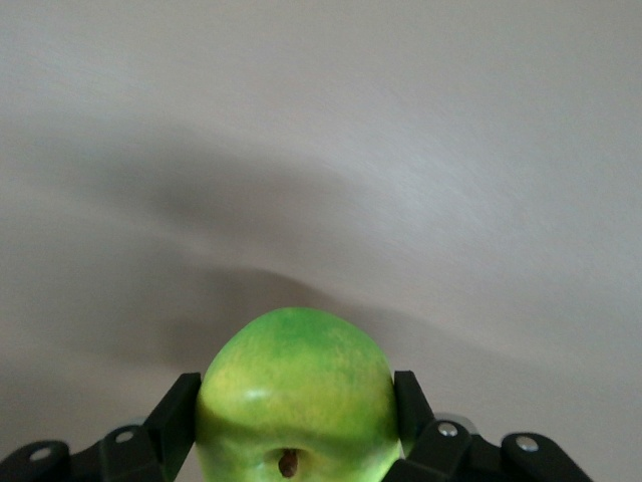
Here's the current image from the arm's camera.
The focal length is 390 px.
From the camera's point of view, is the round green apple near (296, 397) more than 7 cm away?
Yes
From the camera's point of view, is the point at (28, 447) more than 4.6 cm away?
Yes
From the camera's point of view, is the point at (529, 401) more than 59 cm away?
No
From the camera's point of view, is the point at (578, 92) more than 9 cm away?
Yes
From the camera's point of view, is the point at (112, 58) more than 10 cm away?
Yes
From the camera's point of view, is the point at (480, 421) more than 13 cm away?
Yes
